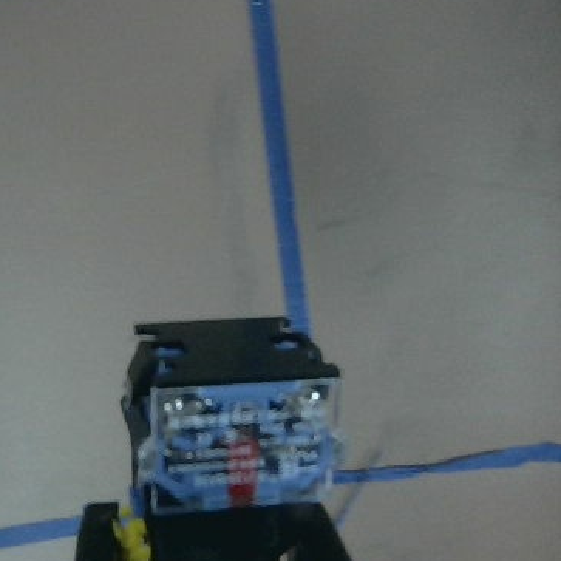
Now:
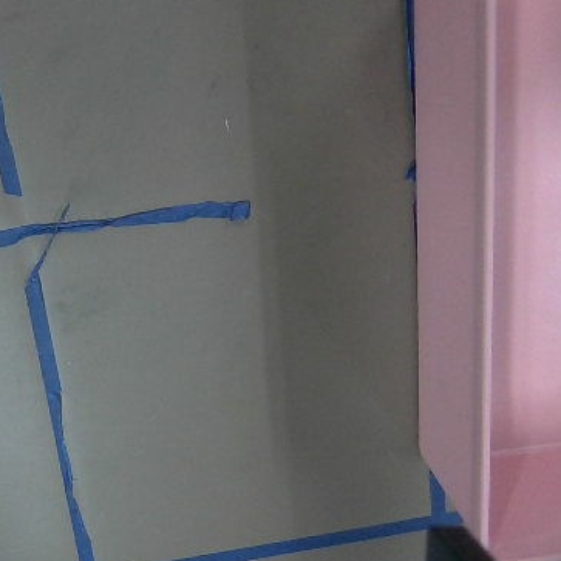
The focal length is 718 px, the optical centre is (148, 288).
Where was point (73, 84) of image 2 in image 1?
[396, 304]
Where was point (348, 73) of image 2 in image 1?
out of view
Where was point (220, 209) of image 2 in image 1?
[560, 451]
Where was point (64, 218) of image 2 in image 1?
[373, 464]
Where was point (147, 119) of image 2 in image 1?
[482, 345]
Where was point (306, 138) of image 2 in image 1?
out of view
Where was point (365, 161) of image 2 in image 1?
out of view
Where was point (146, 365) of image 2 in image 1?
out of view
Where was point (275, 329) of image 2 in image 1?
out of view
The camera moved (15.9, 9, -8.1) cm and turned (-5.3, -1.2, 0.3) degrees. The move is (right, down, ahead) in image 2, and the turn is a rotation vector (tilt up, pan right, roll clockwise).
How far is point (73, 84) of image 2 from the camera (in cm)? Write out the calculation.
Match in image 1: (396, 304)
Lens distortion: small
Without the rotation = (396, 304) rotated by (5.3, 1.2, -0.3) degrees = (413, 236)
Parallax in x = 413 - 73 = 340 px
Pixels from centre = 413 - 148 = 265 px
Depth = (focal length × move right - pixels from centre × move ahead) / parallax = (718 × 15.9 - 265 × (-8.1)) / 340 = (11416.2 - (-2146.5)) / 340 = 13562.7 / 340 = 39.9 cm
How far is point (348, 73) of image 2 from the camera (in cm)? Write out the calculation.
Match in image 1: out of view, so can't triangulate
Depth ≈ 40.3 cm
